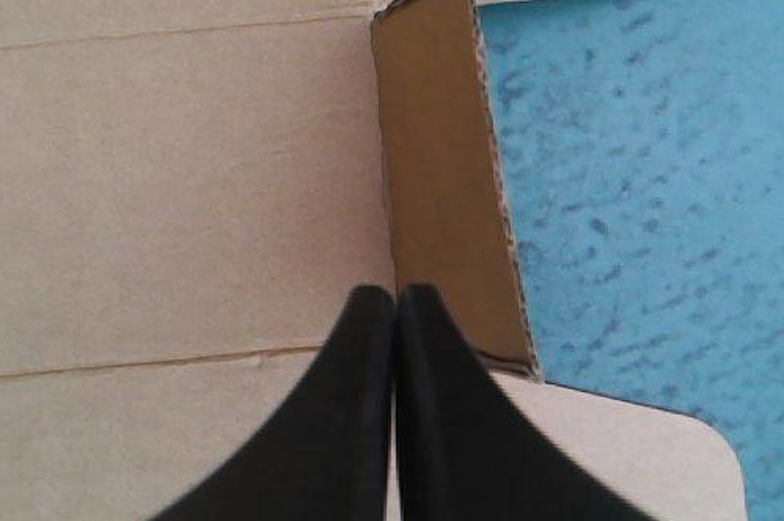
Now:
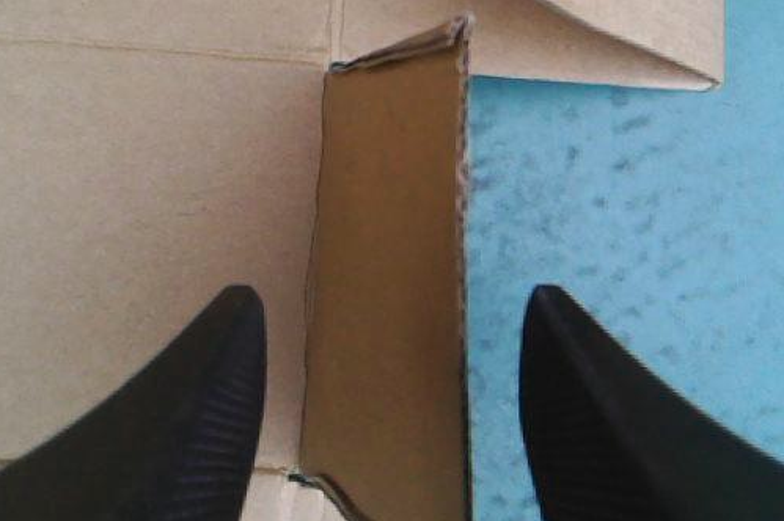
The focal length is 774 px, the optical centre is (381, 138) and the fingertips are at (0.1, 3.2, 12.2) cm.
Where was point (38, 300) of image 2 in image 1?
[175, 235]
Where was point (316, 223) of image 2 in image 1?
[383, 145]
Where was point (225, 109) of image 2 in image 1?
[294, 64]
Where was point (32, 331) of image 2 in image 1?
[174, 259]
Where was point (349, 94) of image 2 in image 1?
[391, 31]
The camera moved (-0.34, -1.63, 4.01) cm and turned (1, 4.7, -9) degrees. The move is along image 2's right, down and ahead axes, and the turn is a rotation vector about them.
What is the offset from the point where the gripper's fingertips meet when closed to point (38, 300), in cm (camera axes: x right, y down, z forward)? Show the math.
In image 1: (175, 235)
Lens distortion: small
With the camera's turn undone = (175, 235) rotated by (-1, -4.7, 9) degrees = (91, 212)
Disparity in y = 212 − 300 = -88 px
Pixels from centre = 212 − 138 = 74 px
Depth = (focal length × move down − pixels from centre × move ahead) ÷ disparity = (774 × (-1.63) − 74 × 4.01) ÷ (-88) = (-1261.62 − 296.74) ÷ (-88) = -1558.36 ÷ (-88) = 17.7 cm
Right of the camera = (x − centre x) × depth ÷ focal length = (38 − 381) × 17.7 ÷ 774 = -7.8 cm
Down from the camera = (y − centre y) × depth ÷ focal length = (300 − 138) × 17.7 ÷ 774 = 3.7 cm
Offset = (right, down, depth) − fingertips = (-7.8, 3.7, 17.7) − (0.1, 3.2, 12.2) = (-7.9, 0.5, 5.5) cm
Between the fingers? no
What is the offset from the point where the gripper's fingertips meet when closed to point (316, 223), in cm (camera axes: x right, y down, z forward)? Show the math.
In image 1: (383, 145)
Lens distortion: small
With the camera's turn undone = (383, 145) rotated by (-1, -4.7, 9) degrees = (317, 154)
Disparity in y = 154 − 223 = -69 px
Pixels from centre = 154 − 138 = 16 px
Depth = (focal length × move down − pixels from centre × move ahead) ÷ disparity = (774 × (-1.63) − 16 × 4.01) ÷ (-69) = (-1261.62 − 64.16) ÷ (-69) = -1325.78 ÷ (-69) = 19.2 cm
Right of the camera = (x − centre x) × depth ÷ focal length = (316 − 381) × 19.2 ÷ 774 = -1.6 cm
Down from the camera = (y − centre y) × depth ÷ focal length = (223 − 138) × 19.2 ÷ 774 = 2.1 cm
Offset = (right, down, depth) − fingertips = (-1.6, 2.1, 19.2) − (0.1, 3.2, 12.2) = (-1.7, -1.1, 7.0) cm
Between the fingers? no
